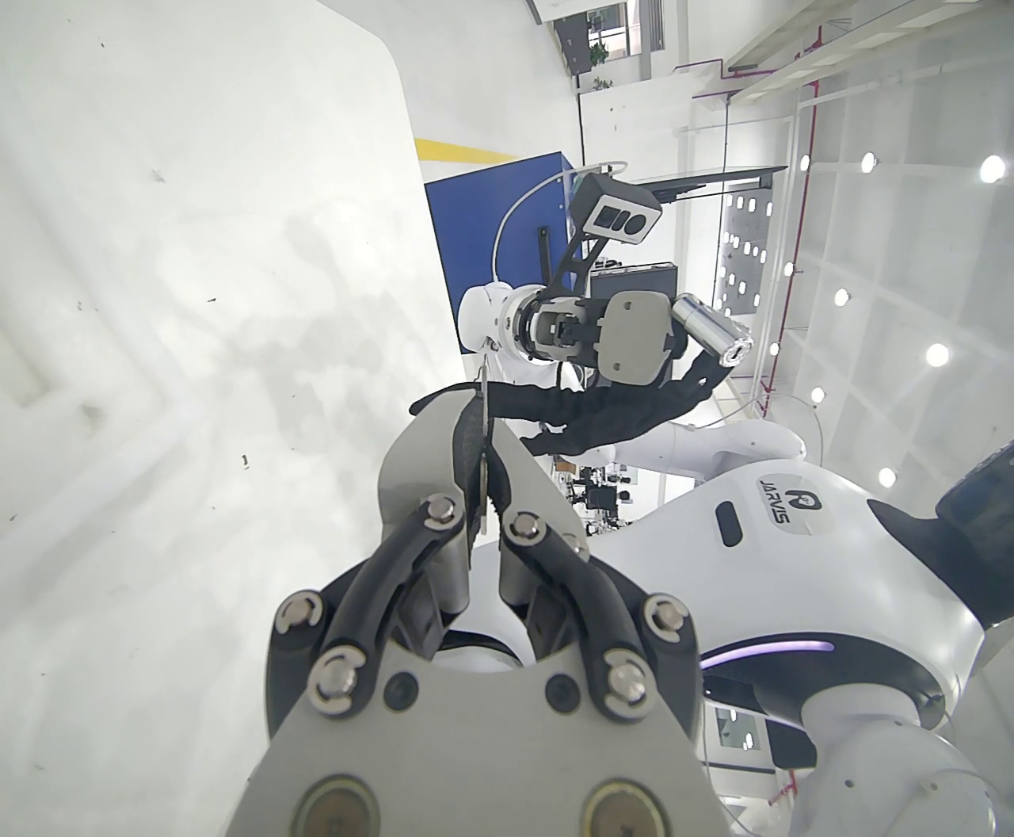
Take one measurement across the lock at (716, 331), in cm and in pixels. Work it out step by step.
Physical size ≈ 5.4 cm
Opposite edges: (679, 295), (743, 357)
Size in the image = sqrt((743 - 679)^2 + (357 - 295)^2) = 89 px
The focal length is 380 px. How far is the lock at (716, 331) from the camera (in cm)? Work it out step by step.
Depth = focal length * physical size / size in the image = 380 * 5.4 / 89 = 23.1 cm
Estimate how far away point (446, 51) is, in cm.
218.2
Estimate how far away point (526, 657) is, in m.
0.52
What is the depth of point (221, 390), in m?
0.28
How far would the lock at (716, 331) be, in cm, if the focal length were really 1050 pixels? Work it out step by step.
Depth = focal length * physical size / size in the image = 1050 * 5.4 / 89 = 63.7 cm
